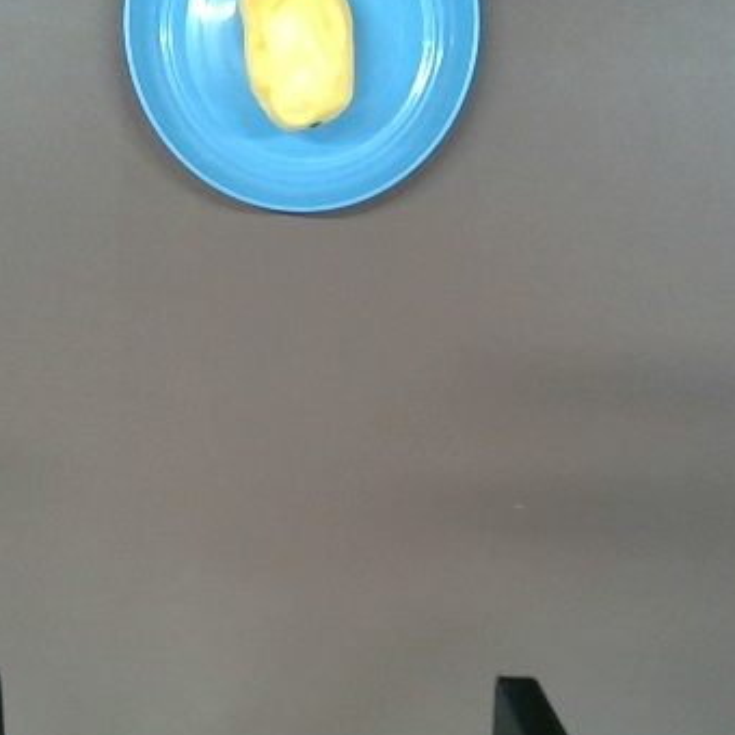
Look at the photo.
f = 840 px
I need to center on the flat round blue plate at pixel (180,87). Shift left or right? left
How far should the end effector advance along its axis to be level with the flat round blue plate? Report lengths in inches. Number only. 13.8
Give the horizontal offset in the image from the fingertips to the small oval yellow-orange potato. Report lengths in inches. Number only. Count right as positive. 0.2
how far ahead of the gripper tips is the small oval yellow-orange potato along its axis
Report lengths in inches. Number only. 12.0
